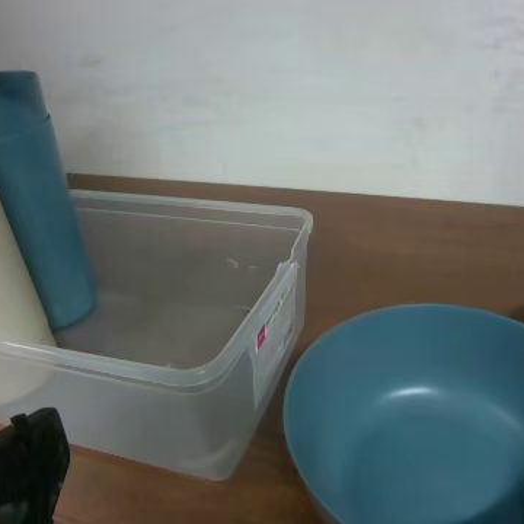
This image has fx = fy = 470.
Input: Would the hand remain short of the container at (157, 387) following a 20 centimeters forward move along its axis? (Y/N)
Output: N
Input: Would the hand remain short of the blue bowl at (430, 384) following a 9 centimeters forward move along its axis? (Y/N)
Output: Y
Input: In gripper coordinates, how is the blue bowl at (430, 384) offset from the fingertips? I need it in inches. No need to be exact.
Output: Shift 3 inches right, 5 inches down and 7 inches forward.
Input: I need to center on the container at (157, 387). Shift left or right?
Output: That's left.
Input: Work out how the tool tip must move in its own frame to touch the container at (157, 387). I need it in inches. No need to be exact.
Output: Using the gripper's own axes, the move from the fingertips to the container at (157, 387) is 3 inches left, 3 inches down and 4 inches forward.
